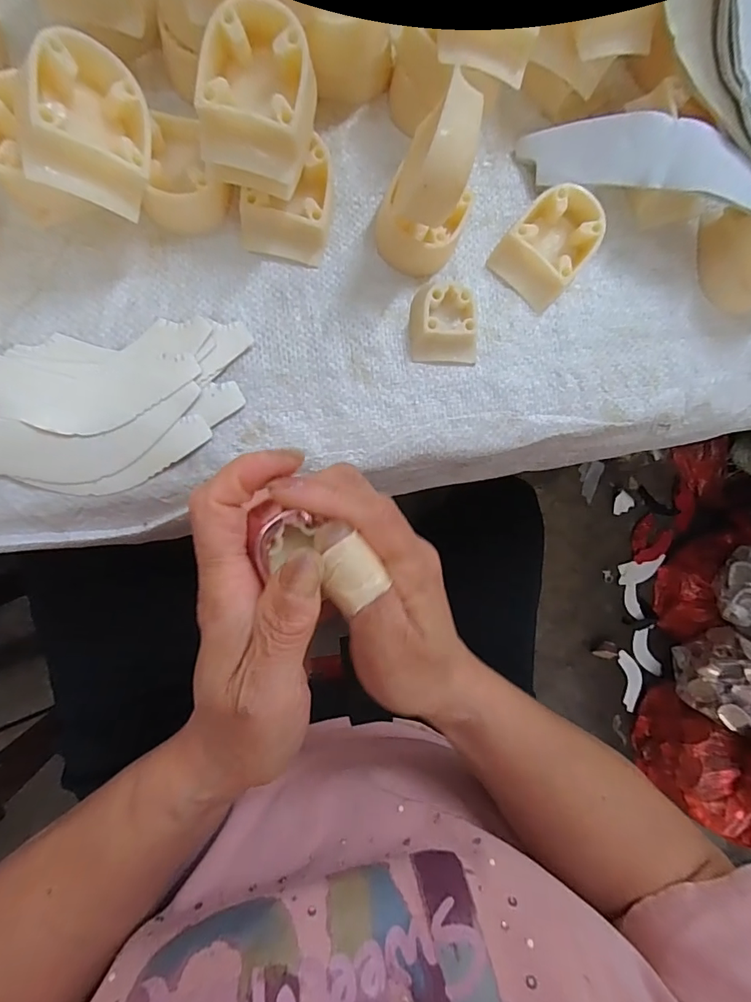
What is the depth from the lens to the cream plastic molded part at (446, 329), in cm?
26.1
